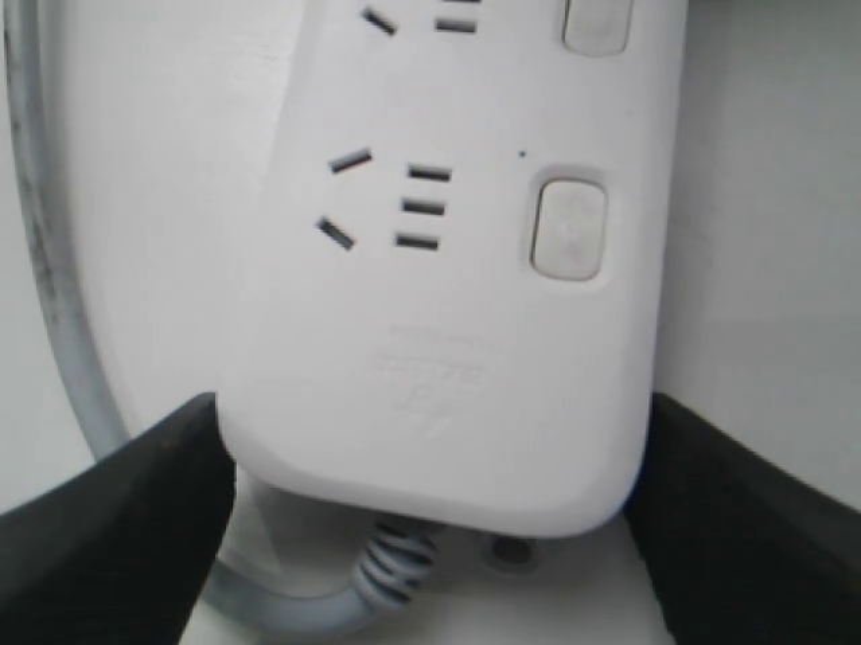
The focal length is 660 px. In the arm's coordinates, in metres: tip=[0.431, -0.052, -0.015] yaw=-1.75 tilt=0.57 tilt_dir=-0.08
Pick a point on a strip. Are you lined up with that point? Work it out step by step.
Strip: pixel (445, 350)
Going straight down, the gripper lands at: (437, 469)
Offset right in the picture ≈ 0.003 m
Offset up in the picture ≈ 0.018 m
Picture right, in the arm's axes = (cos(yaw), sin(yaw)) = (cos(-1.75), sin(-1.75)) = (-0.178, -0.984)
Picture up, in the arm's axes = (-sin(yaw), cos(yaw)) = (0.984, -0.178)
Move = offset right × picture right + offset up × picture up = 0.003 × (-0.178, -0.984) + 0.018 × (0.984, -0.178) = (0.017, -0.006) m
Goal = tip + move = (0.431, -0.052) + (0.017, -0.006) = (0.448, -0.058) m
Distance to move = √(0.017² + (-0.006)²) = 0.018 m
Lined up (within 0.02 m)? 0.018 < 0.02, so yes
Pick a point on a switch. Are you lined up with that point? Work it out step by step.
Switch: pixel (568, 227)
Going straight down, the gripper lands at: (437, 469)
Offset right in the picture ≈ 0.021 m
Offset up in the picture ≈ 0.036 m
Picture right, in the arm's axes = (cos(yaw), sin(yaw)) = (cos(-1.75), sin(-1.75)) = (-0.178, -0.984)
Picture up, in the arm's axes = (-sin(yaw), cos(yaw)) = (0.984, -0.178)
Move = offset right × picture right + offset up × picture up = 0.021 × (-0.178, -0.984) + 0.036 × (0.984, -0.178) = (0.032, -0.027) m
Goal = tip + move = (0.431, -0.052) + (0.032, -0.027) = (0.463, -0.079) m
Distance to move = √(0.032² + (-0.027)²) = 0.042 m
Lined up (within 0.02 m)? 0.042 ≥ 0.02, so no
